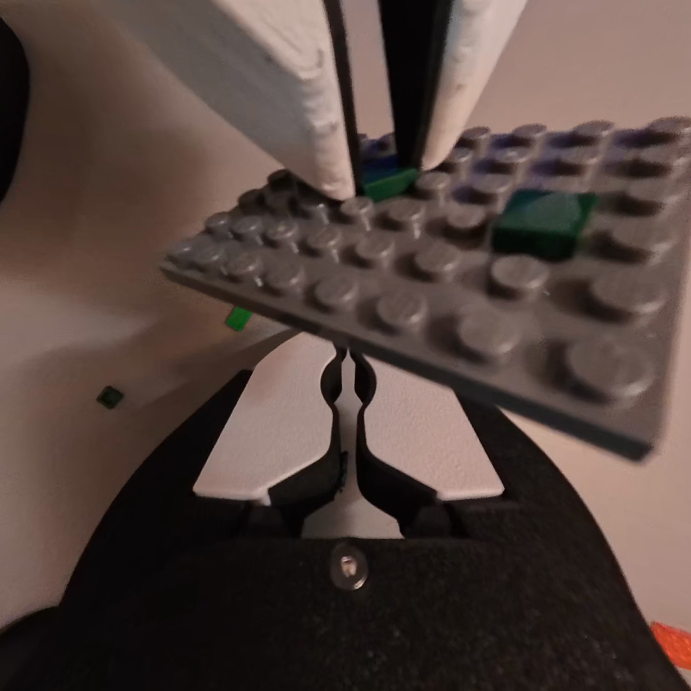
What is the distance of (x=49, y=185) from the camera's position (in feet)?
0.516

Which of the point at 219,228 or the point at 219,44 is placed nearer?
the point at 219,44

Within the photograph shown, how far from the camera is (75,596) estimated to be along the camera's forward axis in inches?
2.01

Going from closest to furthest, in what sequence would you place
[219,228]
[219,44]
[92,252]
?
[219,44] → [219,228] → [92,252]

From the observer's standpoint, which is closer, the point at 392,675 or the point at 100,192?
the point at 392,675

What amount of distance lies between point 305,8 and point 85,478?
0.196 meters

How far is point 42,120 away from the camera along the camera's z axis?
15.8 centimetres

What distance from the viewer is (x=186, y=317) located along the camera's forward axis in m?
0.161

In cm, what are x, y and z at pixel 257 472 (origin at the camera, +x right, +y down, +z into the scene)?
(-1.8, 2.6, 6.8)

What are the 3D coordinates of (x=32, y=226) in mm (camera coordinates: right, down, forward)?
(-150, -57, 156)

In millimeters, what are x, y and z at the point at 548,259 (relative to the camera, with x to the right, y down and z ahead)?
(21, -9, 34)

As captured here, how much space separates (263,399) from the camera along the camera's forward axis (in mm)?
86

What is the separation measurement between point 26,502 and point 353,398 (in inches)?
6.19

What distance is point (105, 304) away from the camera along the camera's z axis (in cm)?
15.8

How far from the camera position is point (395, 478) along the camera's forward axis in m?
0.067

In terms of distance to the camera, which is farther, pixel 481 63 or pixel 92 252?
pixel 92 252

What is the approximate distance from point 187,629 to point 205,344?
132mm

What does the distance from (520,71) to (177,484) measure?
0.252 meters

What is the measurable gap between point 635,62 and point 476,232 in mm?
261

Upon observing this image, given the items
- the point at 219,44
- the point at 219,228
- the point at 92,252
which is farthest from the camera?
the point at 92,252

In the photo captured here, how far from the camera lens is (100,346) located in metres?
0.157

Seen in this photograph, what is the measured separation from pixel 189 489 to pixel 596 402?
0.069 metres

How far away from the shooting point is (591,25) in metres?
0.183
